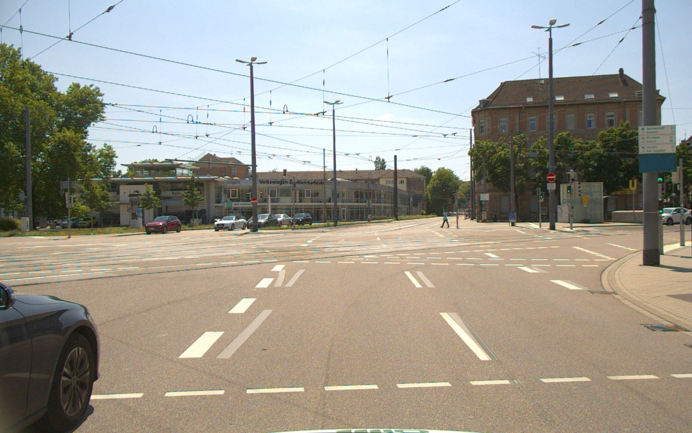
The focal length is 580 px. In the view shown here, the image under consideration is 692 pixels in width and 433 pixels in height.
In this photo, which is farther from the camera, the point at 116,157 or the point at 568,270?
the point at 116,157

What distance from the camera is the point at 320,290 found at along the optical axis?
38.3 feet

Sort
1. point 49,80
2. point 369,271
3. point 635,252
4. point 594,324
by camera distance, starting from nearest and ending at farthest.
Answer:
1. point 594,324
2. point 369,271
3. point 635,252
4. point 49,80

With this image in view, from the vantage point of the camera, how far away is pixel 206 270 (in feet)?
49.2

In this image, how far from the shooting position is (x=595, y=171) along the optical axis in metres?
72.6

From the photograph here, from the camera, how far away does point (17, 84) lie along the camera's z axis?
62077 millimetres

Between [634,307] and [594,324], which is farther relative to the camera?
[634,307]

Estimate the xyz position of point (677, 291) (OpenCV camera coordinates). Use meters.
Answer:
(6.32, 1.45, 11.30)

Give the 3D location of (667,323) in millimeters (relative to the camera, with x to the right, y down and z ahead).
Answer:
(4649, 1543, 8574)

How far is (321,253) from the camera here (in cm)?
2018

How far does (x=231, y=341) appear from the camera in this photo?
716 cm

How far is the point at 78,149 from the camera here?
213 feet

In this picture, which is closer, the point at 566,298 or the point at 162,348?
the point at 162,348

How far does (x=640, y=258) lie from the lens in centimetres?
1799

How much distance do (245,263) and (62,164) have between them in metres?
55.3

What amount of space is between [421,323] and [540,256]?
12.0 meters

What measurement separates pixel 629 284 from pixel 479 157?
63.1 meters

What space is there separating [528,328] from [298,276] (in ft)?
22.2

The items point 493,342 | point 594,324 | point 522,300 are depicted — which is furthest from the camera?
point 522,300

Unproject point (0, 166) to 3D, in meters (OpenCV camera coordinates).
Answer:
(-34.97, -4.45, 57.90)

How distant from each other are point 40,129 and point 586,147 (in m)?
66.6

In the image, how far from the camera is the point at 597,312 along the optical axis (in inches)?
366

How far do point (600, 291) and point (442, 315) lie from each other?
457 cm
